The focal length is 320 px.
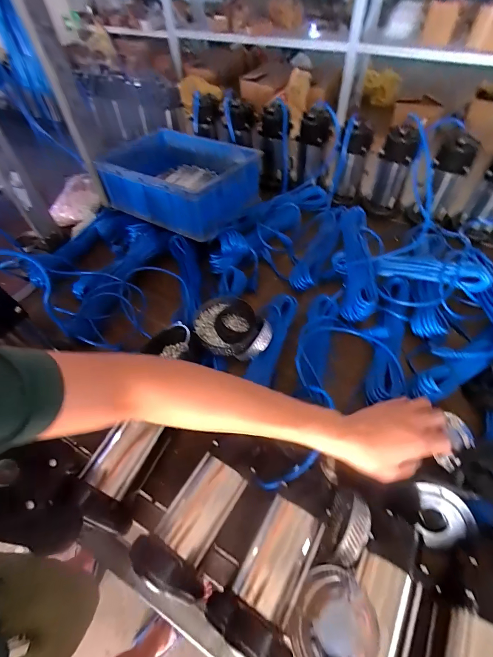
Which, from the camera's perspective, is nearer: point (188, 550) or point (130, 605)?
point (188, 550)

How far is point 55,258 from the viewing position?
2.612ft

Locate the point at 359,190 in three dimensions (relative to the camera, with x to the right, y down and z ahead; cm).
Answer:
(37.4, -45.7, 106.0)

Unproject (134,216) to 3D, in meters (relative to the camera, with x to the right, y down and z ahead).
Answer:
(-0.335, -0.336, 0.956)

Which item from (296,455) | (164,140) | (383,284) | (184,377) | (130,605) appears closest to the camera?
(184,377)

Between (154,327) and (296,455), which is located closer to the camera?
(296,455)

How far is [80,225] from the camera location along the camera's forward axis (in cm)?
103.8

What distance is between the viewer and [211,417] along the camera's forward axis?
35.6 cm

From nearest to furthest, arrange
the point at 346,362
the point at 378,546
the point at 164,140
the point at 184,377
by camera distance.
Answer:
the point at 184,377 < the point at 378,546 < the point at 346,362 < the point at 164,140

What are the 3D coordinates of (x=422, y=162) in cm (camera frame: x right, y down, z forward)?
(48.3, -45.3, 87.6)

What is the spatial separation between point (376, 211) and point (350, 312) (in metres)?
0.47

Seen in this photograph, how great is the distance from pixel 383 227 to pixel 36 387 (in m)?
1.04

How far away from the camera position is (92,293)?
777 mm

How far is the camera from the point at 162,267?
831 mm

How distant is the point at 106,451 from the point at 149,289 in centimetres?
41.1

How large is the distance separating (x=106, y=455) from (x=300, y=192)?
942mm

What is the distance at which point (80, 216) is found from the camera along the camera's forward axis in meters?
1.03

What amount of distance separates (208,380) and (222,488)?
0.24 metres

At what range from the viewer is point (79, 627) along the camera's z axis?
661mm

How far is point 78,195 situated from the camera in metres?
1.16

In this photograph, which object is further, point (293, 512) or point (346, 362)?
point (346, 362)

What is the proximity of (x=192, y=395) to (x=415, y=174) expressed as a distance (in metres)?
0.93

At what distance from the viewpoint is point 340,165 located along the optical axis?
96.0 centimetres
